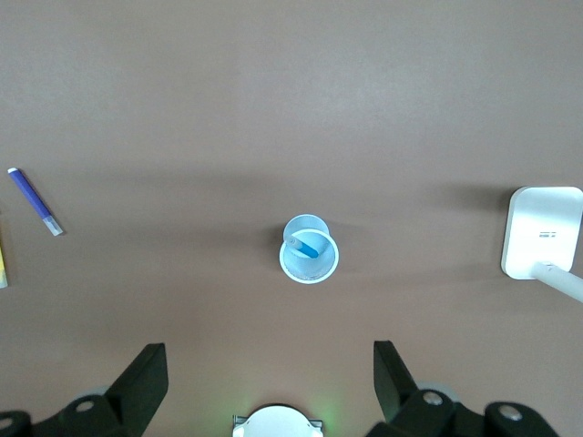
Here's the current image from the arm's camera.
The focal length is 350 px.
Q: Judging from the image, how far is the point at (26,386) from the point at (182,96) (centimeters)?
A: 67.9
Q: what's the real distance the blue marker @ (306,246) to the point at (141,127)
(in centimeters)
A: 34.4
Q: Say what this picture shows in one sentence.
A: A robot gripper's view of a plain greyish surface with a light blue cup in the middle, pens or markers on the left and a white device on the right.
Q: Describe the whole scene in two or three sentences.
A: The camera looks down on a plain, greyish-beige surface with a light blue cup near the centre that has a blue and white pen-like object inside it. A blue marker lies on the left near a yellow object cut off by the edge, and a white device with rounded corners and a white arm or cable sits on the right. Black gripper fingers and a rounded white part show along the bottom.
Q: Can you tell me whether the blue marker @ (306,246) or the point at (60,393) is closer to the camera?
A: blue marker @ (306,246)
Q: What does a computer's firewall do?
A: It filters network traffic to block unwanted connections.
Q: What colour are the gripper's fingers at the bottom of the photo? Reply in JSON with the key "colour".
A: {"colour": "black"}
